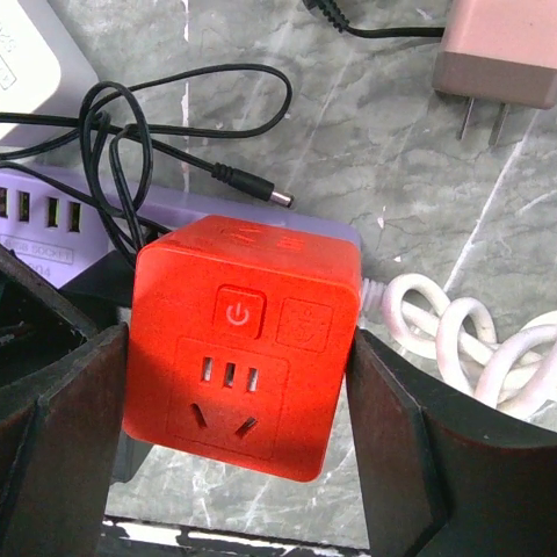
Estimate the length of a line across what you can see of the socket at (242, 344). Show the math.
Physical size ≈ 5.8 cm
Opposite edges: (130, 322), (344, 365)
Size in pixels = √((344 − 130)² + (365 − 322)²) = 218 px
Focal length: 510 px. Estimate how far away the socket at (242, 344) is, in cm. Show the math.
Depth = focal length × physical size ÷ size in pixels = 510 × 5.8 ÷ 218 = 13.6 cm
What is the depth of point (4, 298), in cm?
11.9
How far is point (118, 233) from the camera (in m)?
0.188
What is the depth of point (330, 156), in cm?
20.9
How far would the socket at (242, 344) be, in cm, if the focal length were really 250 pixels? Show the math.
Depth = focal length × physical size ÷ size in pixels = 250 × 5.8 ÷ 218 = 6.7 cm
